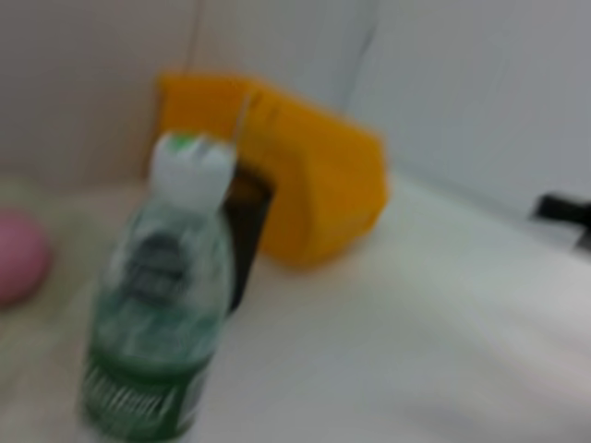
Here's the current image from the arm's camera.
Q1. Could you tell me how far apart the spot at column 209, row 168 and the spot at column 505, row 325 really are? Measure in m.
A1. 0.410

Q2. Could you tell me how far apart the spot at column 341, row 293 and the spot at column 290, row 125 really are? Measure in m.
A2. 0.205

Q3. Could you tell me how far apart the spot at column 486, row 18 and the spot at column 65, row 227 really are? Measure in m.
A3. 0.656

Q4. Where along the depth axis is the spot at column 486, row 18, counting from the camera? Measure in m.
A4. 0.791

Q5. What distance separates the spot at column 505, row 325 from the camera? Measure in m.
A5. 0.540

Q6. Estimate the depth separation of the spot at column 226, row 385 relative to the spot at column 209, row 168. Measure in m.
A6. 0.131

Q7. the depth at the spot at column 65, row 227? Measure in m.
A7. 0.384

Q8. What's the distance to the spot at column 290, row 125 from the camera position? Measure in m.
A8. 0.610

